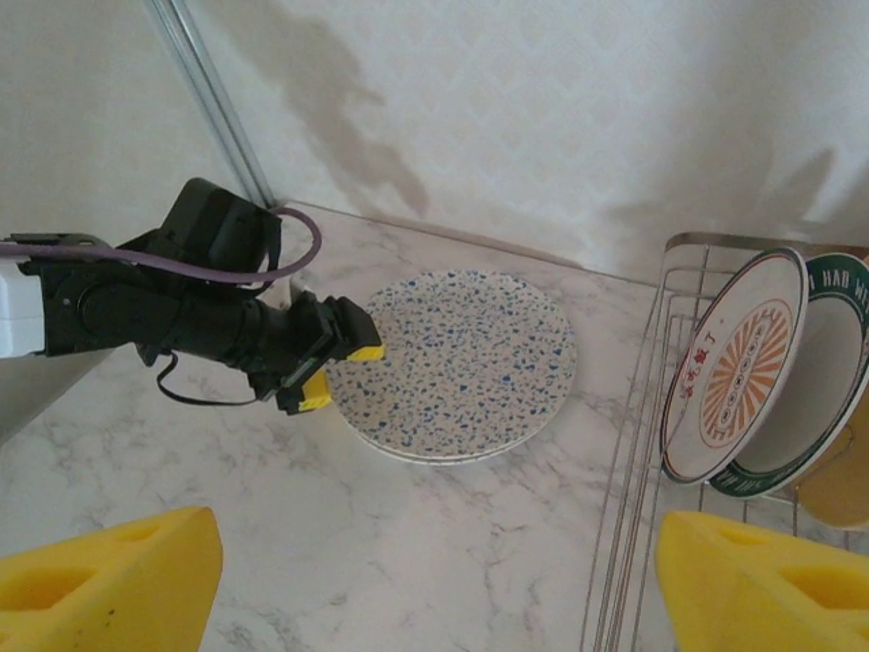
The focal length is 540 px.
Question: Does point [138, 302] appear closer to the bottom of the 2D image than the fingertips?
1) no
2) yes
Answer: 1

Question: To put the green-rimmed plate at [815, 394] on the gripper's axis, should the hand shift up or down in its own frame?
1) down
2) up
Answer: 1

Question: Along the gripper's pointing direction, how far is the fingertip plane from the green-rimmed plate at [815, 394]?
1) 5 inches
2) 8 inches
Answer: 2

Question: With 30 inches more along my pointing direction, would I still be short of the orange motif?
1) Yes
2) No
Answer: 2

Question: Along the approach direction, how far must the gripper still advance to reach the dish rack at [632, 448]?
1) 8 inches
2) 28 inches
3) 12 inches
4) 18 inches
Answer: 3

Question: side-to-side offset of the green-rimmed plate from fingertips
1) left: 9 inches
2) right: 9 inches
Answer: 2

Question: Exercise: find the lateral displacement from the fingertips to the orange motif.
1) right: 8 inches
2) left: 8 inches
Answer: 1

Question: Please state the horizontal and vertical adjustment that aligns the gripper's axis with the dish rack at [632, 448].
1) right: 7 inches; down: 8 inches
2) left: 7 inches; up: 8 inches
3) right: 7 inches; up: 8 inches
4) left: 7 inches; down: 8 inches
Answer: 1

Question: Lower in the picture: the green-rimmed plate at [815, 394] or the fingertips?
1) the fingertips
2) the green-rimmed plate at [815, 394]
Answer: 1

